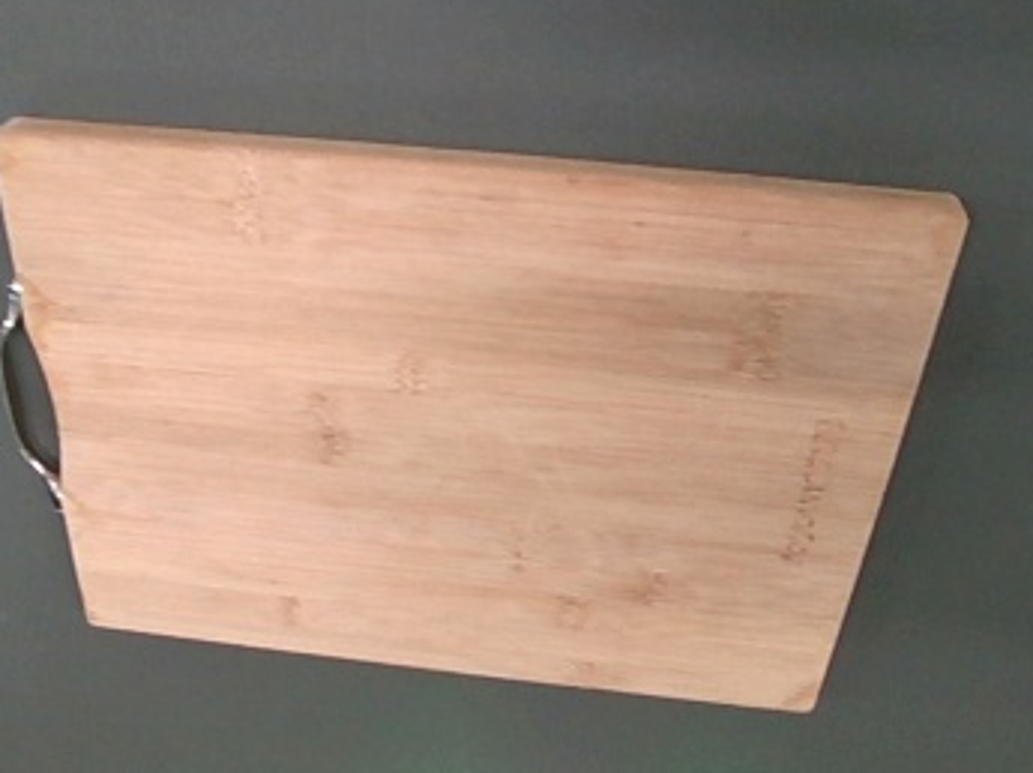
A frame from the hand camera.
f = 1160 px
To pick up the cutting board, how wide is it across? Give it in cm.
32.4 centimeters.
